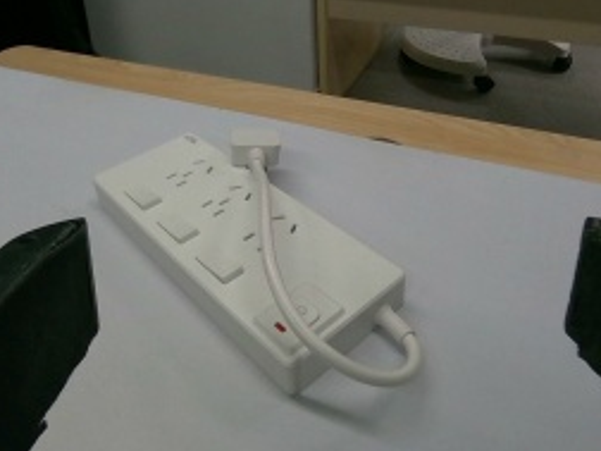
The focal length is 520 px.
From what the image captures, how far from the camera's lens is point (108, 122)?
1.536 feet

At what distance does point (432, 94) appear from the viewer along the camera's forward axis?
174.4 centimetres

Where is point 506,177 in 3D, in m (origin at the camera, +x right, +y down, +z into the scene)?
(0.150, -0.035, 0.381)

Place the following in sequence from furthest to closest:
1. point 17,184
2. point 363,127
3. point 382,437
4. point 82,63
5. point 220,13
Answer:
point 220,13 → point 82,63 → point 363,127 → point 17,184 → point 382,437

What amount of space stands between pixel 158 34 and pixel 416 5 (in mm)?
870

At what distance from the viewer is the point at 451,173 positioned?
15.30 inches

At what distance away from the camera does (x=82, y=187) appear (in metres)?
0.40

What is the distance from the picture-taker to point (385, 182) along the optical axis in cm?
38.2

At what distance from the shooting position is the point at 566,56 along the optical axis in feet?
6.01

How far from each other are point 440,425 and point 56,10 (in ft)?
5.58

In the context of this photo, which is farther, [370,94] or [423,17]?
[370,94]

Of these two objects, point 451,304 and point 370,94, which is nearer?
point 451,304

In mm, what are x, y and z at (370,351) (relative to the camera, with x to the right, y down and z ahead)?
(36, 65, 272)

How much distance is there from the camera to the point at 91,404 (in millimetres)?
255

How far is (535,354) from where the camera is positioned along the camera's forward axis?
0.27 m

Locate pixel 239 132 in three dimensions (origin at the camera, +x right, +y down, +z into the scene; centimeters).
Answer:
(-4.4, -6.8, 37.1)

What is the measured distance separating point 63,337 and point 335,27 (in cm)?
160.6

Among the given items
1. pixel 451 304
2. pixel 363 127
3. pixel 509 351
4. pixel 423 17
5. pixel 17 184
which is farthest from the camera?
pixel 423 17

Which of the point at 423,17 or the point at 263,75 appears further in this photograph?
the point at 263,75

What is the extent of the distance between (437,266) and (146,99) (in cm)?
33.3

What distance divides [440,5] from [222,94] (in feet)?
3.27

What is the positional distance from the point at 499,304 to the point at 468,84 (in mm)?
1649

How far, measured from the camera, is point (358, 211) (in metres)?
0.36
